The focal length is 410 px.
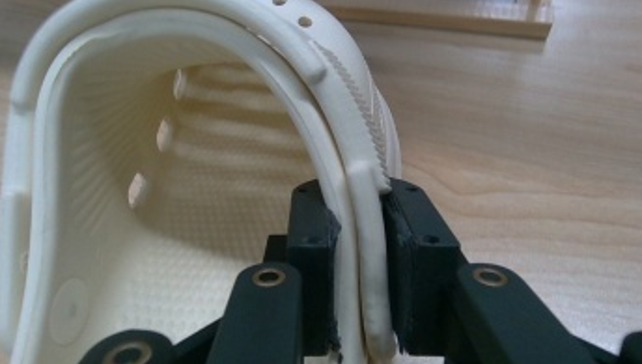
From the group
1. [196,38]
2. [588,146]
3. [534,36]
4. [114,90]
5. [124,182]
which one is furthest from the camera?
[534,36]

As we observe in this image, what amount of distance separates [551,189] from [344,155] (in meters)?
0.14

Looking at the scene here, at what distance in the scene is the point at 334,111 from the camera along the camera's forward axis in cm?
8.8

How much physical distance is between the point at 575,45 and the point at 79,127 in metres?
0.26

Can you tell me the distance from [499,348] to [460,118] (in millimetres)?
179

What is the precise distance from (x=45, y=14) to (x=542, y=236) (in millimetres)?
408

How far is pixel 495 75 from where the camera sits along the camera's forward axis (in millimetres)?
231

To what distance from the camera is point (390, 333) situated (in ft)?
0.27

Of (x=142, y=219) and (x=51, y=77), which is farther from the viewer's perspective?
(x=142, y=219)

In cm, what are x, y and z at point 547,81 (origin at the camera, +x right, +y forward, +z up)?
(12.5, 22.3, 5.5)

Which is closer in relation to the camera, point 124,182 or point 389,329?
point 389,329

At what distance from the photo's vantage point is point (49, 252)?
4.20 inches

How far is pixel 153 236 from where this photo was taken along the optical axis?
0.17 metres

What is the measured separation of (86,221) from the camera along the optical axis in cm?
12.9

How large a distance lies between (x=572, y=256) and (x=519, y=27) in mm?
147

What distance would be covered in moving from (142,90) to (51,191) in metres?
0.05

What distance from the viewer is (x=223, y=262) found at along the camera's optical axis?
6.86 inches

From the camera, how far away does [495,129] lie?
20.9 cm

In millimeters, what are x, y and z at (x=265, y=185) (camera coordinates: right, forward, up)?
(-27, 198, -2)

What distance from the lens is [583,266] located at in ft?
0.53

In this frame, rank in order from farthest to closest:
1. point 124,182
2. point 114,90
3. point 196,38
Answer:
point 124,182, point 114,90, point 196,38

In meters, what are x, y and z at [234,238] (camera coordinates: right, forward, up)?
(-0.039, 0.181, -0.025)

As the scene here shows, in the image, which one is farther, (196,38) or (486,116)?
(486,116)
